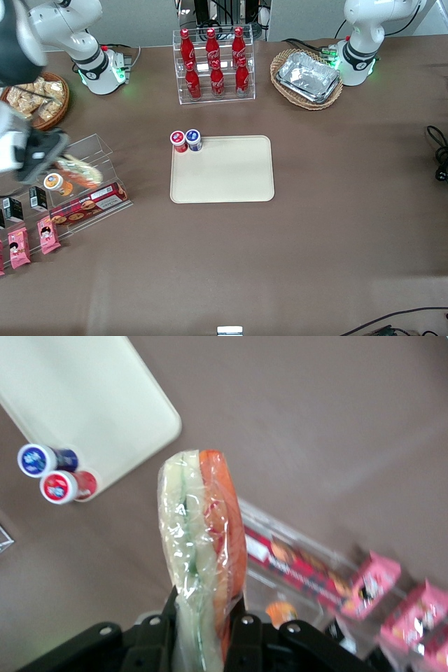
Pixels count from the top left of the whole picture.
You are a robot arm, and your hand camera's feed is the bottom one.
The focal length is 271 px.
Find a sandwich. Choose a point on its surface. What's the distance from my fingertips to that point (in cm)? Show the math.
Where the fingertips would meet: at (210, 597), depth ≈ 15.5 cm
Sandwich: at (201, 539), depth ≈ 13.5 cm
Forward = object depth - fingertip depth = 13.5 - 15.5 = -2.0 cm
Right of the fingertips ≈ -0.3 cm
Down from the fingertips ≈ -3.6 cm
Distance = √(forward² + right² + down²) = √((-2.0)² + (-0.3)² + (-3.6)²) = 4.1 cm
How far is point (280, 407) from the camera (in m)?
0.48
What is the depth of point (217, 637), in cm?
11.7
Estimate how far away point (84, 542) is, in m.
0.54
